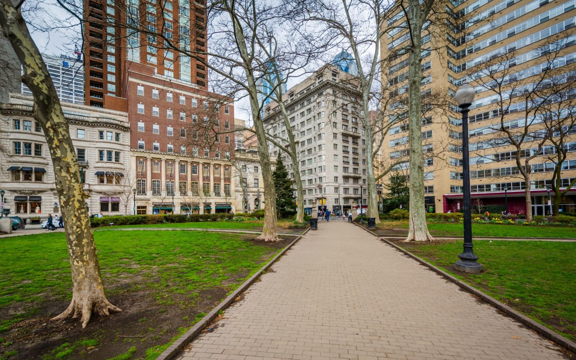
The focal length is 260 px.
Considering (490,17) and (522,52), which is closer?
(490,17)

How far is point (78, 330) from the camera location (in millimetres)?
4125

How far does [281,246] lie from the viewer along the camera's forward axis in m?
12.7

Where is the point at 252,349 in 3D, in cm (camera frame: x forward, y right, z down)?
(362, -49, 233)

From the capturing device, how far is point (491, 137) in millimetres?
48375

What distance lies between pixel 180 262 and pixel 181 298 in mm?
3842

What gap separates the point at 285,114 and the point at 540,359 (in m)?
23.9

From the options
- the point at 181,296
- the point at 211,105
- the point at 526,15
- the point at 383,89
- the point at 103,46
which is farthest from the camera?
the point at 526,15

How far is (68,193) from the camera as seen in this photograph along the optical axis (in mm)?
4410

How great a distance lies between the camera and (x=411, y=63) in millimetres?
13969

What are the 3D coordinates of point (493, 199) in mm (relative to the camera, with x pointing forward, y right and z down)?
(49250, 38354, 3563)

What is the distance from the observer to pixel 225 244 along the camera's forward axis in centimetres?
1295

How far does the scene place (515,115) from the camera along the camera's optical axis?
149ft

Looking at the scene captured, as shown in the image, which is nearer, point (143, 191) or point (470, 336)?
point (470, 336)

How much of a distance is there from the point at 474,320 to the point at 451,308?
0.51 meters

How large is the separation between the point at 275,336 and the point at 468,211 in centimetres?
677

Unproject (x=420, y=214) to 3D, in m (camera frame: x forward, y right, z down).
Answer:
(13.58, 6.81, 1.77)

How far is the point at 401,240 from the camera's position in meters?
14.4

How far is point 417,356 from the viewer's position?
3.45 metres

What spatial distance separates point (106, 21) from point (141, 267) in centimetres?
784

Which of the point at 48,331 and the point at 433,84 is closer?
the point at 48,331

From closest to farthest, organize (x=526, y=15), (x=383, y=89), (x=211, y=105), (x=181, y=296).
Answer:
1. (x=181, y=296)
2. (x=211, y=105)
3. (x=383, y=89)
4. (x=526, y=15)

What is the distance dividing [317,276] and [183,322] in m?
4.05
